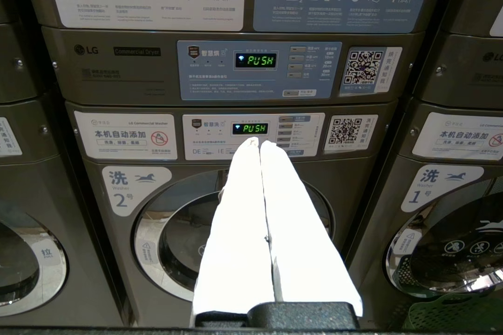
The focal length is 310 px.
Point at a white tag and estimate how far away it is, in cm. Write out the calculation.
Location: (122, 135)
Edge pixels: (80, 134), (175, 137)
Span in the image = √((175 − 80)² + (137 − 134)²) = 95 px
True span ≈ 18.7 cm
Distance from the camera = focal length × true span / span in the image = 310 × 18.7 / 95 = 61.0 cm
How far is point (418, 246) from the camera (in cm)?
85.4
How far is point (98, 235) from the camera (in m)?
0.845
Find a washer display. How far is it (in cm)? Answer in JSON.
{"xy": [443, 245], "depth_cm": 86.3}
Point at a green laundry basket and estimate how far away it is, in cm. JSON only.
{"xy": [459, 312], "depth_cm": 106.4}
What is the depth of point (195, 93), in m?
0.550
